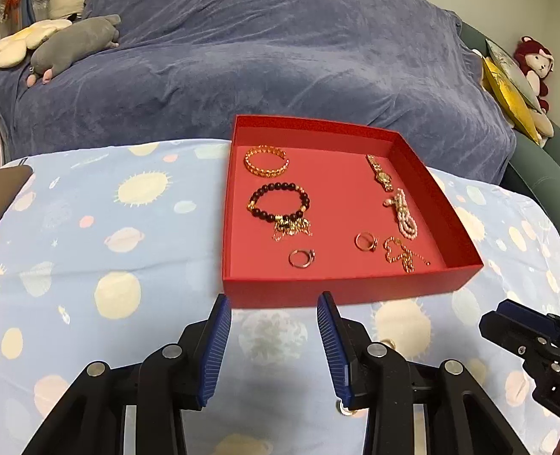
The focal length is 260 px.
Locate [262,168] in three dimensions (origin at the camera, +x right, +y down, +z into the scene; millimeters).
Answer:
(-21, -75, 326)

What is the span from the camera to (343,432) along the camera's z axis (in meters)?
0.145

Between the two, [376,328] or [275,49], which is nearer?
[376,328]

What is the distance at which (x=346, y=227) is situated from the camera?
0.277 m

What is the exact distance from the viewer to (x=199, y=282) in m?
0.212

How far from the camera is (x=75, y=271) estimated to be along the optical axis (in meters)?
0.192

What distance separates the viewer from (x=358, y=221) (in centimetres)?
28.5

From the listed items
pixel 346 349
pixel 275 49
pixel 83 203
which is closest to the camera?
pixel 346 349

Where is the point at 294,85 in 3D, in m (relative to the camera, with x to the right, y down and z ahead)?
(0.042, -0.405, 0.675)

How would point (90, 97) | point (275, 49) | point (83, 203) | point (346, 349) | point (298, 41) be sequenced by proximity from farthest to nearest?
1. point (298, 41)
2. point (275, 49)
3. point (90, 97)
4. point (83, 203)
5. point (346, 349)

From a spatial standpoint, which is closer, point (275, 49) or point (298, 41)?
point (275, 49)

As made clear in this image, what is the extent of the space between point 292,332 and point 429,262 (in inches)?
6.80

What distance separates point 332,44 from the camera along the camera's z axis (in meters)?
0.875

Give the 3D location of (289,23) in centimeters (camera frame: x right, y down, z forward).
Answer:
(4.1, -82.6, 83.2)

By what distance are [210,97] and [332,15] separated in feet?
2.296

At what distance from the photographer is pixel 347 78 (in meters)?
0.696

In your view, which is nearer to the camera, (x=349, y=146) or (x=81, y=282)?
(x=81, y=282)

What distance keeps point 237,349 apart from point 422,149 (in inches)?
34.80

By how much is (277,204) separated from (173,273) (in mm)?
132

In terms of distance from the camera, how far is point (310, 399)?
161 mm

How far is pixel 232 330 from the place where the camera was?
189 mm

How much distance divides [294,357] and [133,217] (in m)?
0.208

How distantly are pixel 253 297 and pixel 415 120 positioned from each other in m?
0.836
